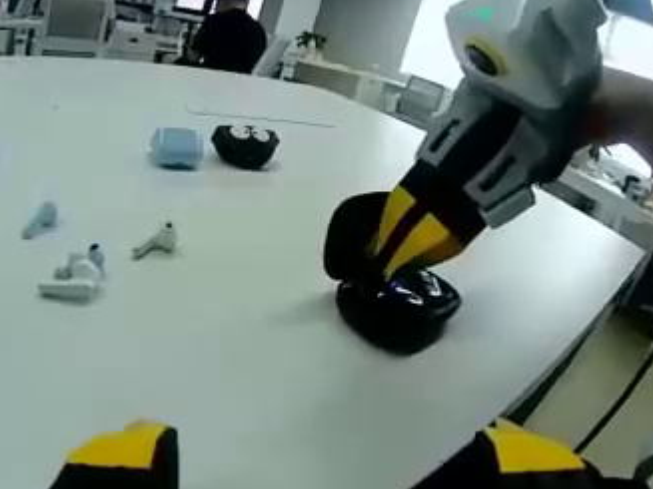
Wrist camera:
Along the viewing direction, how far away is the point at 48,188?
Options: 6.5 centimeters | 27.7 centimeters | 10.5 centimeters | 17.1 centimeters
27.7 centimeters
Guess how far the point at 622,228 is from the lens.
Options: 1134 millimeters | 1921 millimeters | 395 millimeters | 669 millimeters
1921 millimeters
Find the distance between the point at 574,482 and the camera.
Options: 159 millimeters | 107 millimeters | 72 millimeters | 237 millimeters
72 millimeters
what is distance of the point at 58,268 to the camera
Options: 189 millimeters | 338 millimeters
189 millimeters
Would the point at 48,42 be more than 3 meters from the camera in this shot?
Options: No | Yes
No
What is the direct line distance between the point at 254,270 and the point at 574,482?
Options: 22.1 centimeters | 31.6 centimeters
22.1 centimeters
